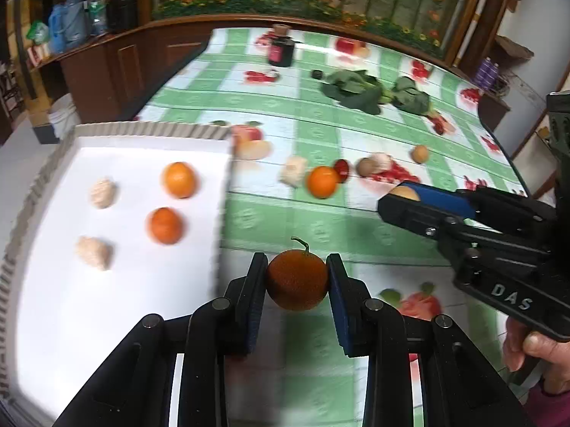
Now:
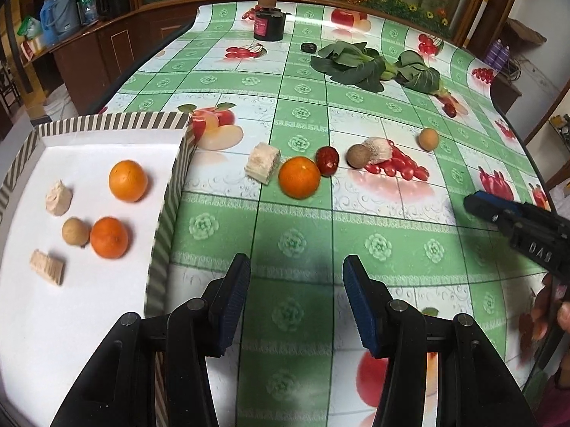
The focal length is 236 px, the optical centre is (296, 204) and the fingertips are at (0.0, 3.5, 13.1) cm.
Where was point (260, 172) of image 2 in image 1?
[294, 177]
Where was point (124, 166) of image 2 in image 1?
[181, 166]
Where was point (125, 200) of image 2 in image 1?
[176, 196]
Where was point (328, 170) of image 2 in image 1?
[342, 177]
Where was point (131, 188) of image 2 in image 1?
[187, 185]
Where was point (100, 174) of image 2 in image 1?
[146, 173]
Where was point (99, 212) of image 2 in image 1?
[150, 205]
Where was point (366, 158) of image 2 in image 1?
[371, 168]
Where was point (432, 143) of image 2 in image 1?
[423, 157]
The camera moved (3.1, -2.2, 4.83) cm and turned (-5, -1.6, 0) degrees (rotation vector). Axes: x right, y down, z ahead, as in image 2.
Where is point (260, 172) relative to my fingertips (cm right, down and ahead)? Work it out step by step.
Match in image 1: (294, 177)
Lens distortion: small
Corrected for the turn = (294, 177) rotated by (5, 1.6, 0) degrees = (301, 156)
Parallax in x = 301 - 260 = 41 px
Pixels from centre = 301 - 296 = 5 px
Depth = (focal length * move right - pixels from centre * move ahead) / parallax = (236 * 3.1 - 5 * 4.83) / 41 = (731.6 - 24.15) / 41 = 707.45 / 41 = 17.3 cm
Right of the camera = (x - centre x) * depth / focal length = (260 - 296) * 17.3 / 236 = -2.6 cm
Down from the camera = (y - centre y) * depth / focal length = (172 - 204) * 17.3 / 236 = -2.3 cm
Offset = (right, down, depth) - fingertips = (-2.6, -2.3, 17.3) - (0.0, 3.5, 13.1) = (-2.6, -5.8, 4.2) cm
Between the fingers? no
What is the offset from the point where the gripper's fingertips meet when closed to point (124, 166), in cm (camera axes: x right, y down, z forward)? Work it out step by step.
Match in image 1: (181, 166)
Lens distortion: too large to triangulate
Estimated depth ~ 14.2 cm
Right of the camera ~ -13.0 cm
Down from the camera ~ -2.9 cm
Offset = (right, down, depth) - fingertips = (-13.0, -2.9, 14.2) - (0.0, 3.5, 13.1) = (-13.0, -6.4, 1.1) cm
Between the fingers? no
